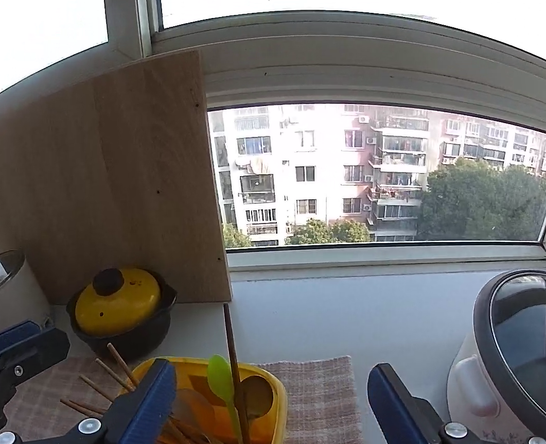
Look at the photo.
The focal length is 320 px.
[request] Estimate how far the surface at <65, 241> lies from the surface at <524, 281> in the physical scene. No need to be exact.
[reply] 74 cm
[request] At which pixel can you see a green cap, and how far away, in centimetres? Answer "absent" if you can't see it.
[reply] absent
[request] Which one is closer up, the surface at <305, 124> or the surface at <261, 13>?
[reply] the surface at <261, 13>
[request] is there a leaning wooden board here
[reply] yep
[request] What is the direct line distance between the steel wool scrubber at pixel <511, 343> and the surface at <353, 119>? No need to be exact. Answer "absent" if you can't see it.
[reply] absent
